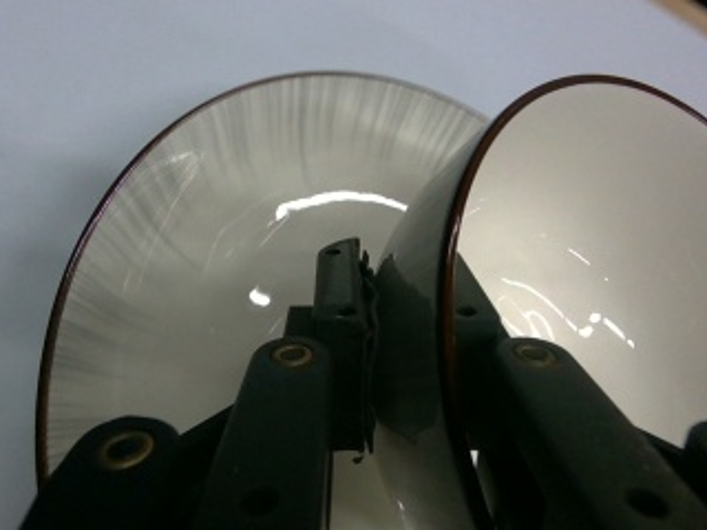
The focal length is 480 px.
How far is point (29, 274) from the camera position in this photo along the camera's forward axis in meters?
0.115

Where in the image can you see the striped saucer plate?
(235, 232)

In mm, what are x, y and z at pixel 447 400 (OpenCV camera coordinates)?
(14, 20, 72)

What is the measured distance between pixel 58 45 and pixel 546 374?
0.514 feet

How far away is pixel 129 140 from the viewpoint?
0.138 m

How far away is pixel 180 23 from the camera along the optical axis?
16.1cm

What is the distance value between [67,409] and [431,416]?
2.93 inches

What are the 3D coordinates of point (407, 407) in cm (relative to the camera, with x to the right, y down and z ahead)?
(0.9, 2.4, 8.0)

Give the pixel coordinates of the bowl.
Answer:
(624,266)

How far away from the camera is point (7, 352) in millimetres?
107

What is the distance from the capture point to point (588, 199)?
0.504 feet

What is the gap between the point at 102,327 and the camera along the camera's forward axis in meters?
0.105

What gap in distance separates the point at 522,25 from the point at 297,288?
0.214 meters

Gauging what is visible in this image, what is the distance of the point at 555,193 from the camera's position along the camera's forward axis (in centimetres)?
15.1

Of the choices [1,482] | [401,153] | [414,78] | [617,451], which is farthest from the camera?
[414,78]

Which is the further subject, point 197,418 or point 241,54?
point 241,54

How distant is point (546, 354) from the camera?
0.240 feet

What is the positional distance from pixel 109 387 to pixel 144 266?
0.029m

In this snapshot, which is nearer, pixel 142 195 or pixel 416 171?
pixel 142 195
